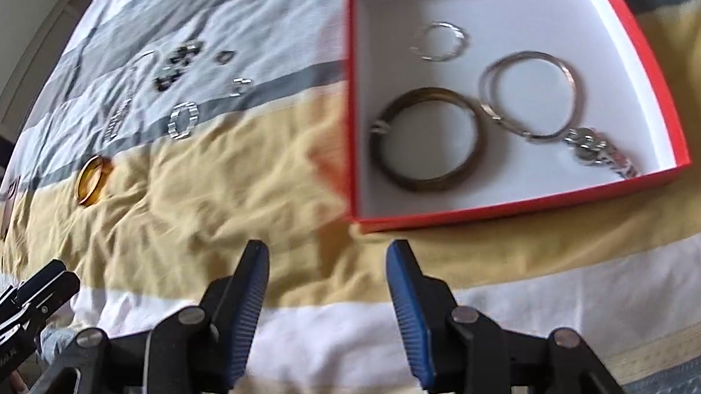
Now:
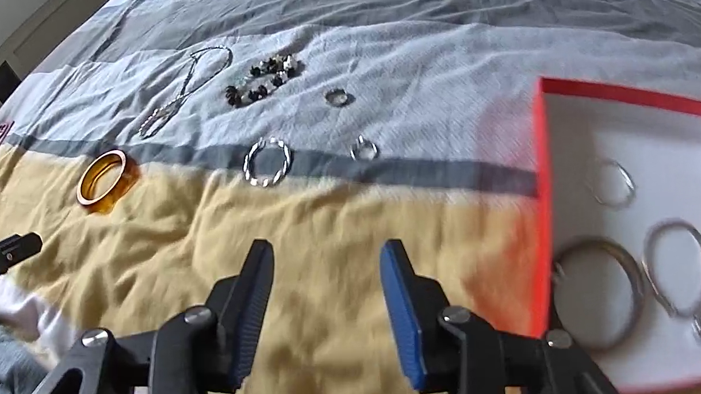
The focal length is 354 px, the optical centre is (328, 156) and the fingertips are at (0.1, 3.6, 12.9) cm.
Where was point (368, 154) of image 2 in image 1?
[244, 89]
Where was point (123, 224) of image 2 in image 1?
[105, 201]
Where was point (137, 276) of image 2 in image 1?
[117, 229]
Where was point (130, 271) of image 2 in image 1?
[113, 229]
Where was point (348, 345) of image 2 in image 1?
[236, 222]
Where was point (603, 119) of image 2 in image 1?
out of view
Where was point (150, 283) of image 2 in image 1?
[125, 229]
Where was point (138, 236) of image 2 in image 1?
[116, 204]
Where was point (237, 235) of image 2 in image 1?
[171, 176]
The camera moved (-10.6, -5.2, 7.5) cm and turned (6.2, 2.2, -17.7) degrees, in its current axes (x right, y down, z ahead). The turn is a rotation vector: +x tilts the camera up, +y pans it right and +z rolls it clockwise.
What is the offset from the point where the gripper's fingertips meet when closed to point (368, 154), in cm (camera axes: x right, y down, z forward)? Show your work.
Match in image 1: (244, 89)
Lens distortion: small
Corrected for the turn = (244, 89) rotated by (-6.2, -2.2, 17.7) degrees = (250, 103)
Disparity in x = 250 - 368 = -118 px
Pixels from centre = 250 - 328 = -78 px
Depth = (focal length × move right - pixels from centre × move ahead) / disparity = (354 × (-10.6) - (-78) × 7.5) / (-118) = (-3752.4 - (-585)) / (-118) = -3167.4 / (-118) = 26.8 cm
Right of the camera = (x - centre x) × depth / focal length = (368 - 328) × 26.8 / 354 = 3.0 cm
Down from the camera = (y - centre y) × depth / focal length = (154 - 156) × 26.8 / 354 = -0.2 cm
Offset = (right, down, depth) - fingertips = (3.0, -0.2, 26.8) - (0.1, 3.6, 12.9) = (2.9, -3.8, 13.9) cm
Would the fingertips close on that exact spot? no
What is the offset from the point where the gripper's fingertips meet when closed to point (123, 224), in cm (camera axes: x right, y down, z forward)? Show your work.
Match in image 1: (105, 201)
Lens distortion: too large to triangulate
Depth by eye ≈ 26.1 cm
Right of the camera ≈ -17.3 cm
Down from the camera ≈ 5.8 cm
Offset = (right, down, depth) - fingertips = (-17.3, 5.8, 26.1) - (0.1, 3.6, 12.9) = (-17.4, 2.2, 13.2) cm
Would the fingertips close on that exact spot? no
